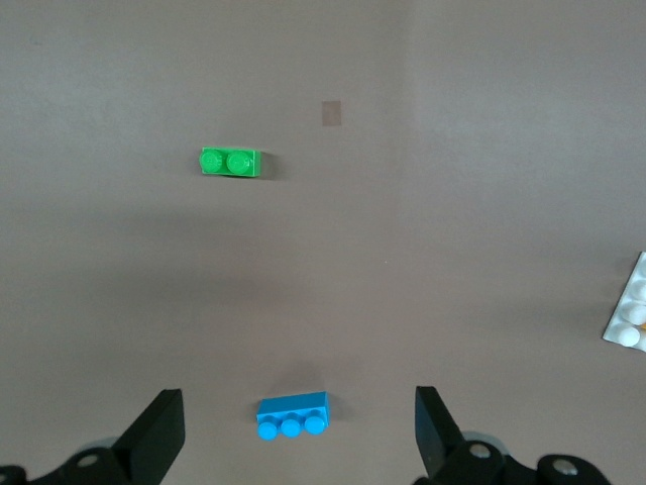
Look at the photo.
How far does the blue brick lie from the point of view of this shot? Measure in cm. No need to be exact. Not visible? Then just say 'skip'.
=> About 52 cm
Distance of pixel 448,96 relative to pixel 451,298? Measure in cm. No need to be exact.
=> About 26 cm
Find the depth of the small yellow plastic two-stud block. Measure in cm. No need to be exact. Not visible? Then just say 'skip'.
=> skip
